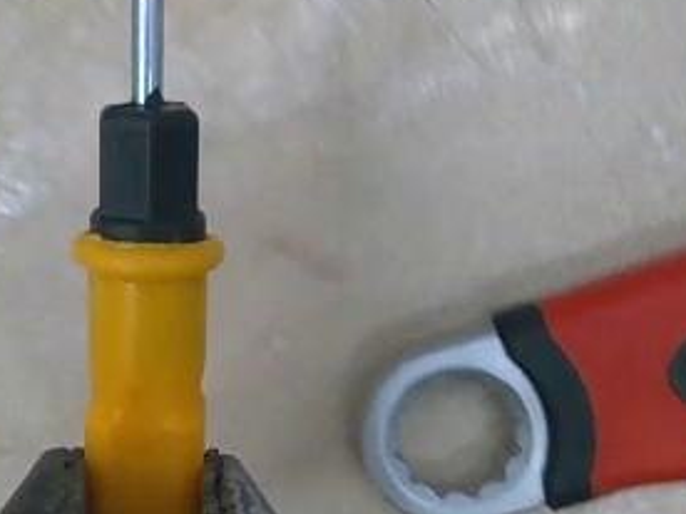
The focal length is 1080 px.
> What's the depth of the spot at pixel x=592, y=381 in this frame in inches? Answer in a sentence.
From the viewpoint of this photo, the spot at pixel x=592, y=381 is 6.9 inches away.
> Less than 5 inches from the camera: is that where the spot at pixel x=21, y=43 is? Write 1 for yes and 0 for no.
0
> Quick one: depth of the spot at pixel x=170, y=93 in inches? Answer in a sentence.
The spot at pixel x=170, y=93 appears at a camera distance of 7.2 inches.
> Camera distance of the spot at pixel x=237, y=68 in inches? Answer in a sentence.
Along the camera's viewing axis, the spot at pixel x=237, y=68 is 7.2 inches out.
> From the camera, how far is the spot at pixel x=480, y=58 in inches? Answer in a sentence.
The spot at pixel x=480, y=58 sits 7.3 inches from the camera.
